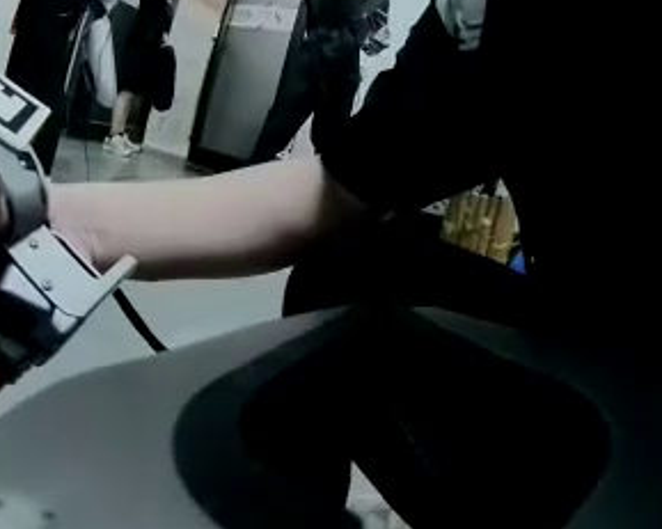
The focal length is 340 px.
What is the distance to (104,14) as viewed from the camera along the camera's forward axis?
1.19 m

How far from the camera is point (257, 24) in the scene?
2489mm

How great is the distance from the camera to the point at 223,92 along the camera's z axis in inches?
108.29

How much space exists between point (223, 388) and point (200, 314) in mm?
910

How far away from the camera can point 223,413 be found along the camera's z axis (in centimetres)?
6.7

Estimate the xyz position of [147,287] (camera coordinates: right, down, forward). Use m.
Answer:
(-0.510, 0.086, 0.963)

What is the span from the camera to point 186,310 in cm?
92.4

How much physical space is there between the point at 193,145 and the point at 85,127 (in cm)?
100.3

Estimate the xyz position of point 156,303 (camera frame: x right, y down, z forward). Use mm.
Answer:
(-451, 119, 907)

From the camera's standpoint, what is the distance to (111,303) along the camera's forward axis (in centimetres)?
83.6

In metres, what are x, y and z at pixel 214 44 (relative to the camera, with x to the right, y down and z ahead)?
(-1.148, -1.920, 2.662)

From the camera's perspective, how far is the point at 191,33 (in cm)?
276.5

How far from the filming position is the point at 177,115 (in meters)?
3.00

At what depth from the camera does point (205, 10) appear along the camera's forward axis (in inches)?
104.84
